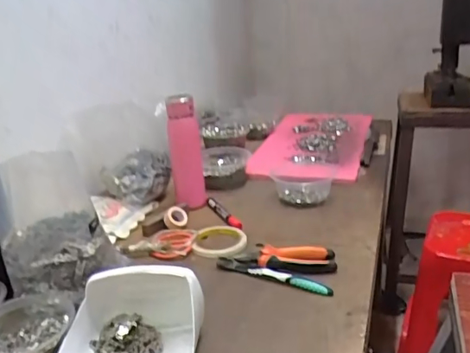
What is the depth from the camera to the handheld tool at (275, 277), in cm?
71.8
